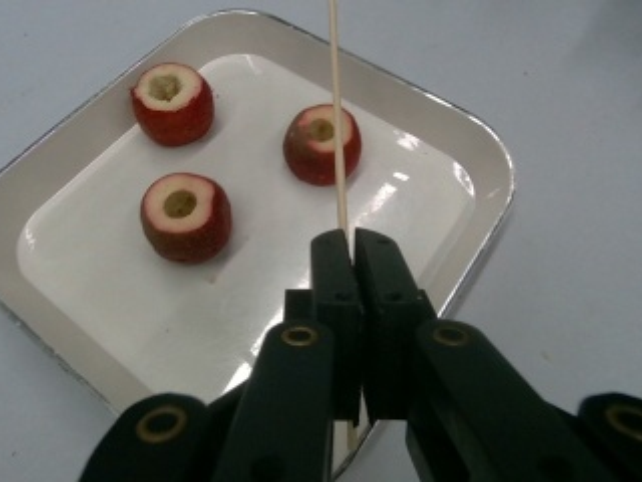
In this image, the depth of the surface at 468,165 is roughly 0.170 metres.
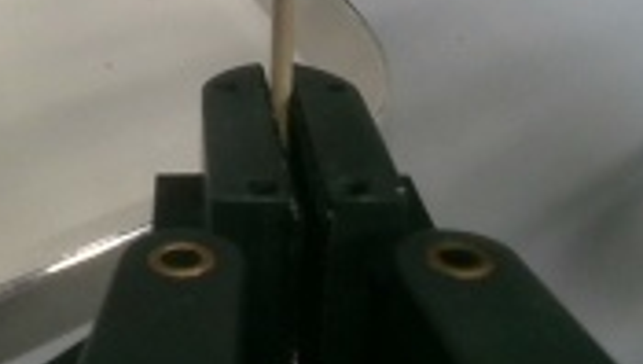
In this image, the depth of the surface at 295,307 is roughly 0.082 metres.
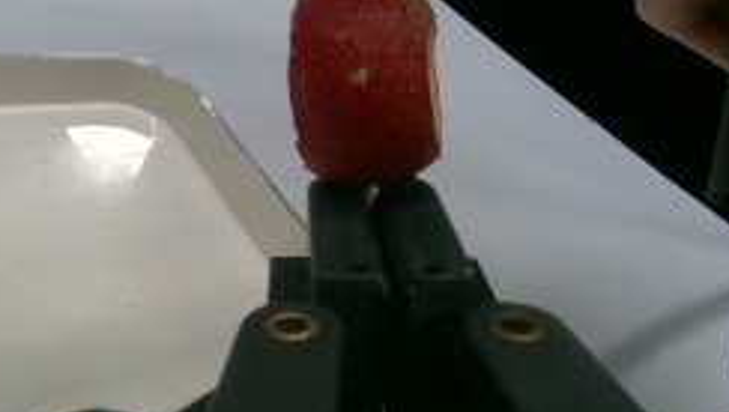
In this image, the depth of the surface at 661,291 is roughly 0.329 metres.
